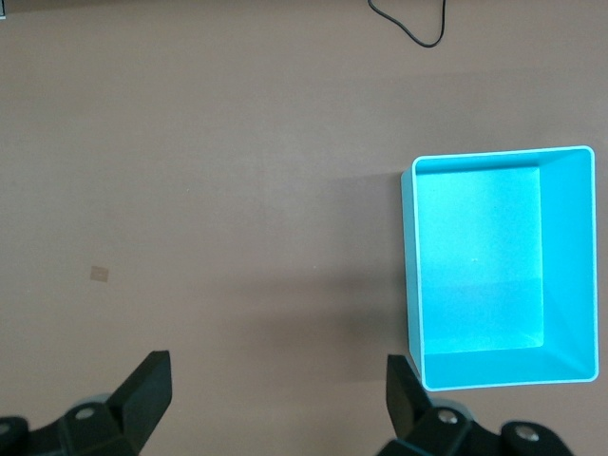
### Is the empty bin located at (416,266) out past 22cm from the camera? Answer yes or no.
Yes.

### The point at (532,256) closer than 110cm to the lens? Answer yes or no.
Yes.

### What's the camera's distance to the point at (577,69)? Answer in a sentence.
The point at (577,69) lies at roughly 57.2cm from the camera.

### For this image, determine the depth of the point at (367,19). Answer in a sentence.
The distance between the lens and the point at (367,19) is 57.4cm.

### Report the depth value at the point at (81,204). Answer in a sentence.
The point at (81,204) is at a depth of 59.7cm.

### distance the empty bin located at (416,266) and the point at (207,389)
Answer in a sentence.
The vector from the empty bin located at (416,266) to the point at (207,389) has a length of 39.7cm.

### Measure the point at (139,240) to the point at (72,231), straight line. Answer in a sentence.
distance from the point at (139,240) to the point at (72,231) is roughly 11.2cm

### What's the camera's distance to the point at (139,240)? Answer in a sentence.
The distance between the lens and the point at (139,240) is 59.8cm.

